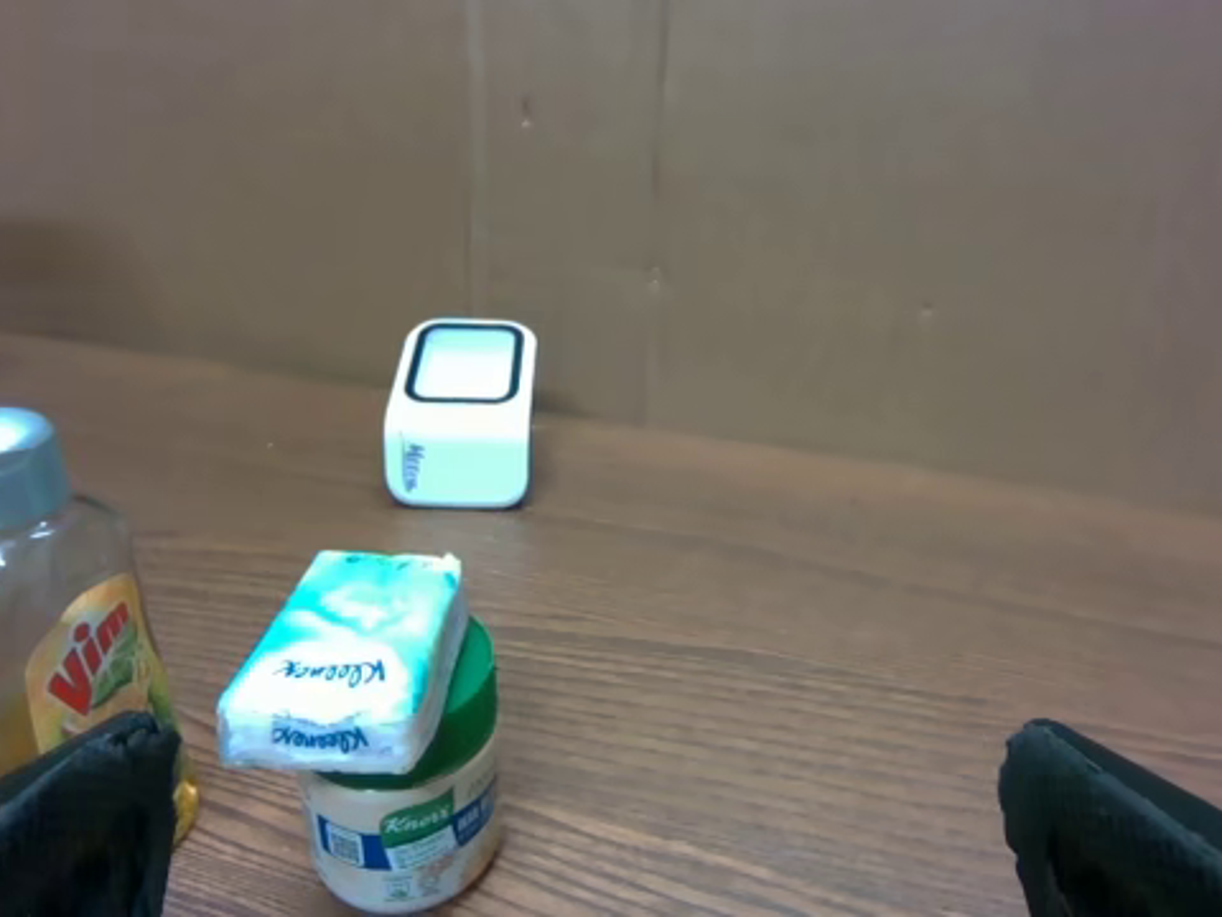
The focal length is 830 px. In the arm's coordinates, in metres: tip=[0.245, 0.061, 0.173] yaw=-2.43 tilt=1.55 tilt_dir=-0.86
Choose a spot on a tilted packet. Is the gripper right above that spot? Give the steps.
Tilted packet: pixel (344, 666)
Where the gripper would land: below the picture
Offset right in the picture ≈ -0.068 m
Offset up in the picture ≈ 0.102 m
Picture right, in the arm's axes = (cos(yaw), sin(yaw)) = (cos(-2.43), sin(-2.43)) = (-0.757, -0.653)
Picture up, in the arm's axes = (-sin(yaw), cos(yaw)) = (0.653, -0.757)
Move = offset right * picture right + offset up * picture up = -0.068 * (-0.757, -0.653) + 0.102 * (0.653, -0.757) = (0.118, -0.033) m
Goal = tip + move = (0.245, 0.061) + (0.118, -0.033) = (0.363, 0.028) m
Length of the move = sqrt(0.118^2 + (-0.033)^2) = 0.123 m
Lined up (within 0.02 m)? 0.123 >= 0.02, so no
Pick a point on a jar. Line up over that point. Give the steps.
Jar: pixel (400, 813)
Where the gripper would land: below the picture
Offset right in the picture ≈ -0.058 m
Offset up in the picture ≈ 0.106 m
Picture right, in the arm's axes = (cos(yaw), sin(yaw)) = (cos(-2.43), sin(-2.43)) = (-0.757, -0.653)
Picture up, in the arm's axes = (-sin(yaw), cos(yaw)) = (0.653, -0.757)
Move = offset right * picture right + offset up * picture up = -0.058 * (-0.757, -0.653) + 0.106 * (0.653, -0.757) = (0.113, -0.042) m
Goal = tip + move = (0.245, 0.061) + (0.113, -0.042) = (0.358, 0.019) m
Length of the move = sqrt(0.113^2 + (-0.042)^2) = 0.121 m
Already lined up (within 0.02 m)? 0.121 >= 0.02, so no
